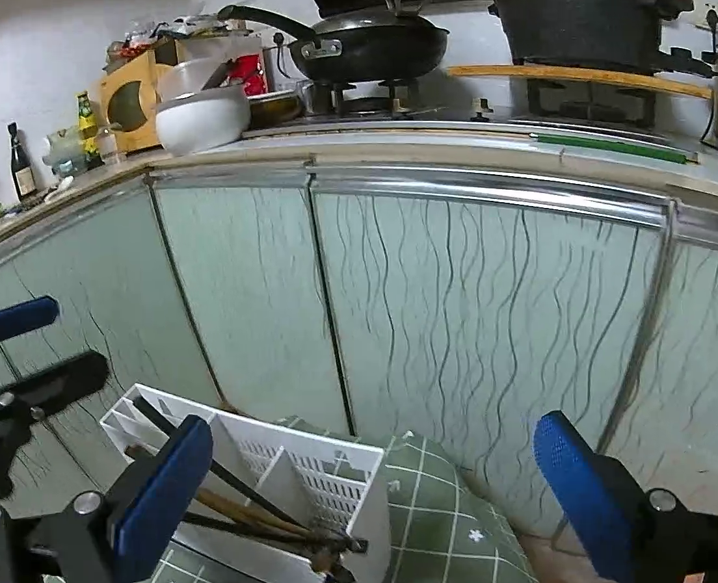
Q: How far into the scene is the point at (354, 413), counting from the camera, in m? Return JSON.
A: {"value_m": 0.735}
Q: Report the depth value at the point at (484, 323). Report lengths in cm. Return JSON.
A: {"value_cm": 48.7}
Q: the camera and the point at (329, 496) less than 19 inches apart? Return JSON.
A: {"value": true}
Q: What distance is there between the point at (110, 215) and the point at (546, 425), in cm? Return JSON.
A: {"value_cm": 85.1}
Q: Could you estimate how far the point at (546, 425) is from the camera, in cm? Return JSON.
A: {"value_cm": 10.2}
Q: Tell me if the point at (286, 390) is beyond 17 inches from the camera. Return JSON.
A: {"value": true}
